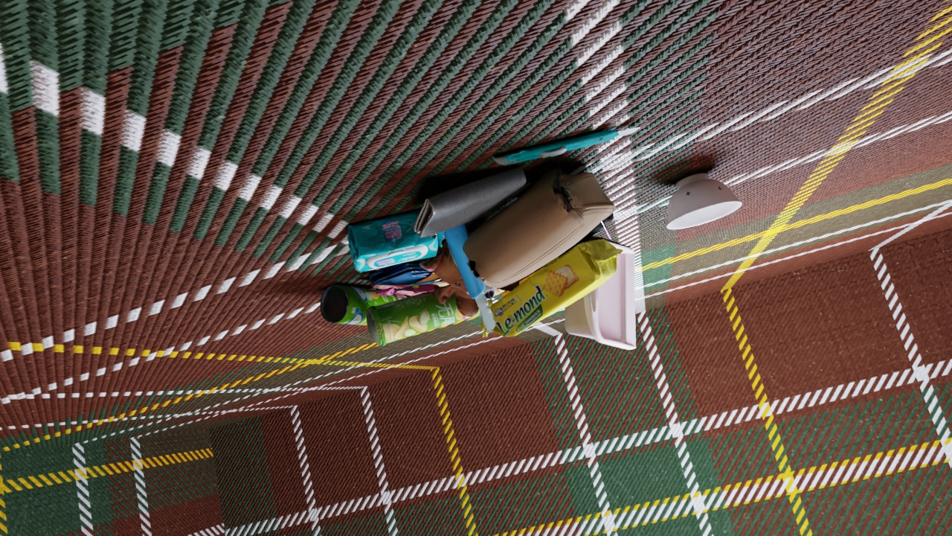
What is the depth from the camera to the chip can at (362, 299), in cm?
126.8
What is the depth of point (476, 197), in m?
0.843
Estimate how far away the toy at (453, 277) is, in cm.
108.4
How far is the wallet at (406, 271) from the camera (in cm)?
118.3
